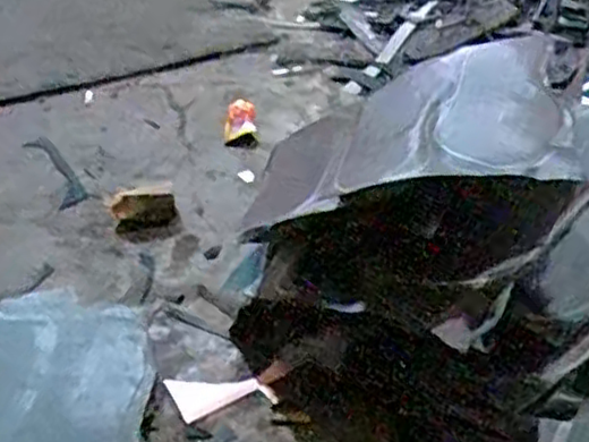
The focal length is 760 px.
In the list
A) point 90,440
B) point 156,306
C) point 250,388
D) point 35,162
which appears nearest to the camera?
point 90,440

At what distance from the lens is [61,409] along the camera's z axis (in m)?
0.737

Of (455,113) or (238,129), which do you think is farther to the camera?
(238,129)

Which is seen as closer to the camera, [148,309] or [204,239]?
[148,309]

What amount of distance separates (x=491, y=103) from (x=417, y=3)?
774 mm

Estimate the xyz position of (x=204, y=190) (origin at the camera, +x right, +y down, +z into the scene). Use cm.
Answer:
(-12.1, -4.0, 102.4)

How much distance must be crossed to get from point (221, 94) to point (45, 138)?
0.271m

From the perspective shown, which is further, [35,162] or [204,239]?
[35,162]

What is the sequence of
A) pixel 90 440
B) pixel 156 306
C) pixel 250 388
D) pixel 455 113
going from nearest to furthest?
pixel 455 113 → pixel 90 440 → pixel 250 388 → pixel 156 306

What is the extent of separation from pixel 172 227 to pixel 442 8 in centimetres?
63.1

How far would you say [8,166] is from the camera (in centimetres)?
106.4

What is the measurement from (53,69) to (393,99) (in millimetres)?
736

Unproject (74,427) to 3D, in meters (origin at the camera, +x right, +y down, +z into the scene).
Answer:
(-0.209, 0.197, 0.720)

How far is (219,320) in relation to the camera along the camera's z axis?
85.3 cm

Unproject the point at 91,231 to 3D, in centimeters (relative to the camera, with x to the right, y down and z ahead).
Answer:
(-25.5, 1.3, 95.0)

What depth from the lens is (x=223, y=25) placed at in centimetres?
130.8

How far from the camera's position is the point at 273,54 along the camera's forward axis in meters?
1.269

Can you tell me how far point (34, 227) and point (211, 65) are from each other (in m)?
0.431

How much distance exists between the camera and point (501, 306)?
0.583 metres

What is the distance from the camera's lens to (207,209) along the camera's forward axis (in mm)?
998

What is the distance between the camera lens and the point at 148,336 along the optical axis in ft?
2.718

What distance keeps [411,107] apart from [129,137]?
58.9cm

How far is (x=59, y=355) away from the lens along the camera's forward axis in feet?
2.634
